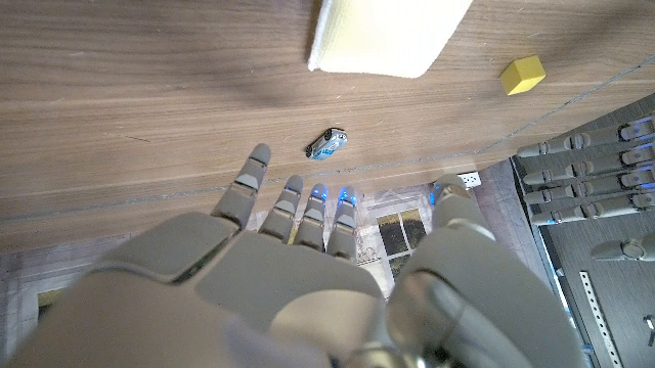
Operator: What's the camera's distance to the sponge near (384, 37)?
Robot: 0.156 m
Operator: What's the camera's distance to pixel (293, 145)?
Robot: 0.329 m
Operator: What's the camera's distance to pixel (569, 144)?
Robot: 0.263 m
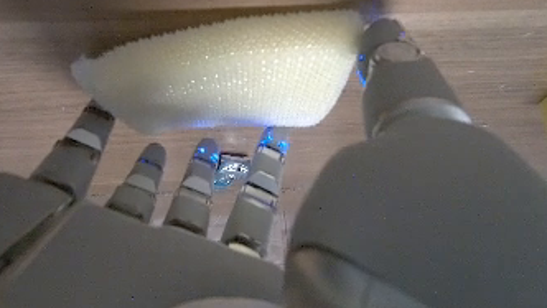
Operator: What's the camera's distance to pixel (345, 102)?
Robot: 0.223 m
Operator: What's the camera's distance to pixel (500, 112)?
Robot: 0.261 m
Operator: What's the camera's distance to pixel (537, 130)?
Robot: 0.308 m
